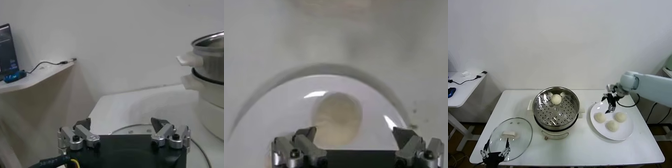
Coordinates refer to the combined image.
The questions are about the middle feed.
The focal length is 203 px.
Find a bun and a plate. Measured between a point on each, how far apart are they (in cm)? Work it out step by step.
Bun: pixel (337, 116), depth ≈ 34.1 cm
Plate: pixel (269, 129), depth ≈ 32.1 cm
Difference in the image plane ≈ 10.8 cm
Depth difference = 34.1 - 32.1 = 2.0 cm
Distance = sqrt(difference in the image plane^2 + depth difference^2) = sqrt(10.8^2 + 2.0^2) = 11.0 cm
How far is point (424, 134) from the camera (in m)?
0.371
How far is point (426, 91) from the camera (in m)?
0.381
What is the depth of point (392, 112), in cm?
33.7
